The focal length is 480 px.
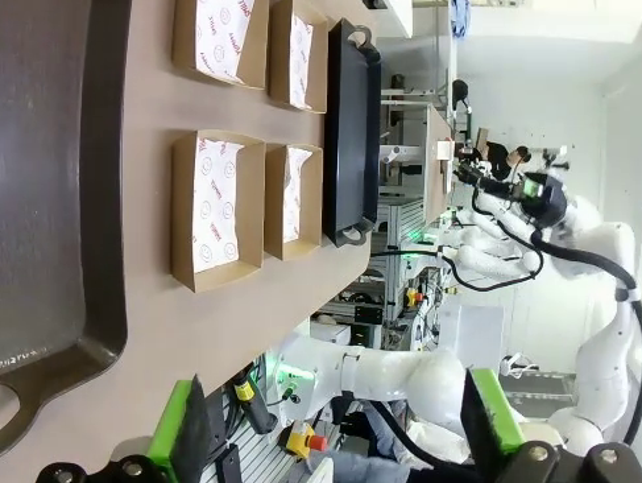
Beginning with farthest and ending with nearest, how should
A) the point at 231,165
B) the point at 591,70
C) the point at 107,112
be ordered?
the point at 591,70 → the point at 231,165 → the point at 107,112

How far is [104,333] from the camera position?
32.4 cm

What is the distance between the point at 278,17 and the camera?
1.841 feet

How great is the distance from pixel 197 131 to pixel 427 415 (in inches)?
29.48

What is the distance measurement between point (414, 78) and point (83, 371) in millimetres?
4485

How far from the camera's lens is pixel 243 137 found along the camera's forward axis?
1.632 ft

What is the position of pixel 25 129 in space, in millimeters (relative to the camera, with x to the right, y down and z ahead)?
(-187, -69, 256)

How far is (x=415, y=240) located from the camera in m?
2.876

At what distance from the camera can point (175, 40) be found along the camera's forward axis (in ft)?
1.278

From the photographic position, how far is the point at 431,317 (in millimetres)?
2891

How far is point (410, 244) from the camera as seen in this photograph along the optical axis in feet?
9.074

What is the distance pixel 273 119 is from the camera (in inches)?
23.23

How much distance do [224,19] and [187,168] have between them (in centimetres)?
17.8

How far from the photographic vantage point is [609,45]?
339.5 centimetres

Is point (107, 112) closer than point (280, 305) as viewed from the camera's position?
Yes

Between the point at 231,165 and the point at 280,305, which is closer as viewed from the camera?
the point at 231,165

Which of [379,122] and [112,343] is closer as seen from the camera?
[112,343]

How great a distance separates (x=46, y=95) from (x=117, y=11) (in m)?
0.079

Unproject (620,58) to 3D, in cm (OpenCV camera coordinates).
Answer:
(269.7, -163.7, 349.3)

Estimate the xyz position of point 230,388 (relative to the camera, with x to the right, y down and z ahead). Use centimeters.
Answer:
(-16.6, 26.8, 83.2)

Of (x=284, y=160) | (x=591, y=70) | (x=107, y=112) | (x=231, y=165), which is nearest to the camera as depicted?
(x=107, y=112)

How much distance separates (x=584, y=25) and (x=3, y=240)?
175.28 inches

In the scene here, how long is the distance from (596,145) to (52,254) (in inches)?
192.13
